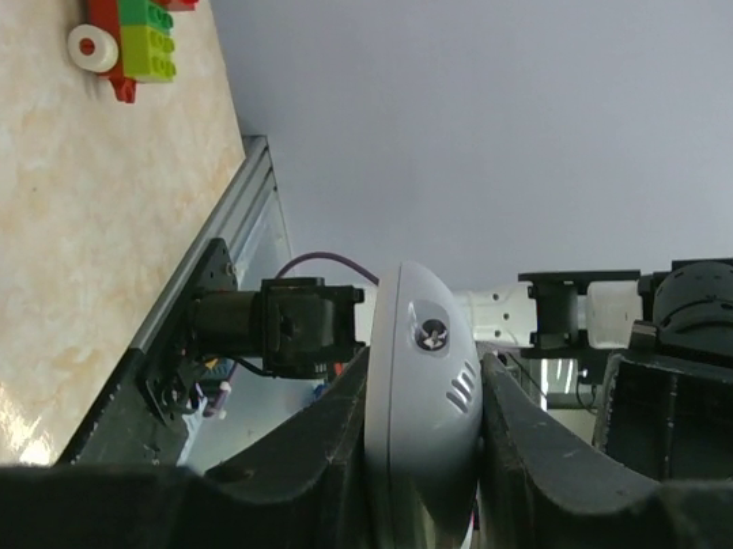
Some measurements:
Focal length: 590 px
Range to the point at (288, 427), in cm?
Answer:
~9.5 centimeters.
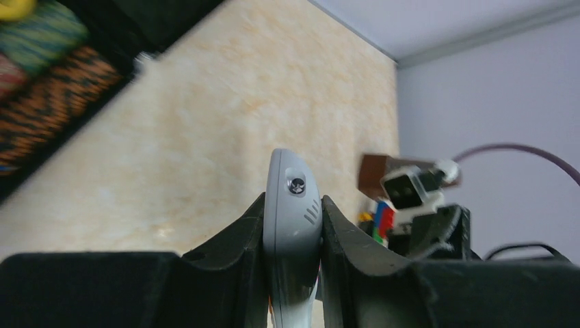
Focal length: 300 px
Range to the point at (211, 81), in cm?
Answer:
~42.4 centimeters.
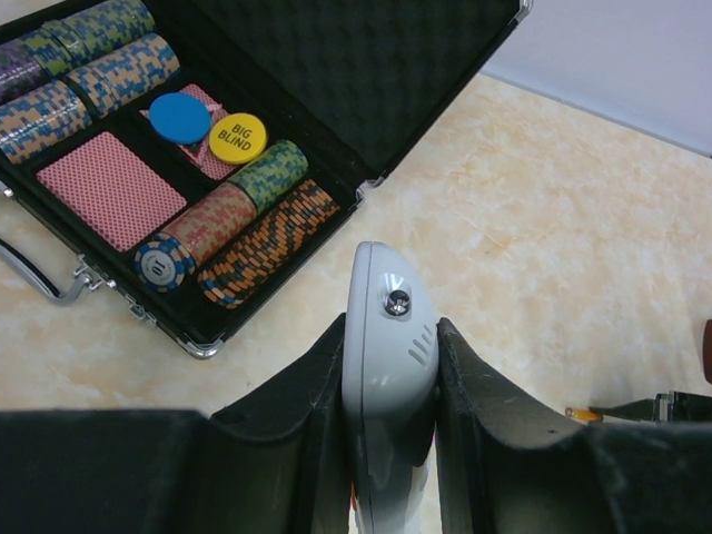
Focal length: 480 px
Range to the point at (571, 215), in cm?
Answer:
~59.4 centimeters.
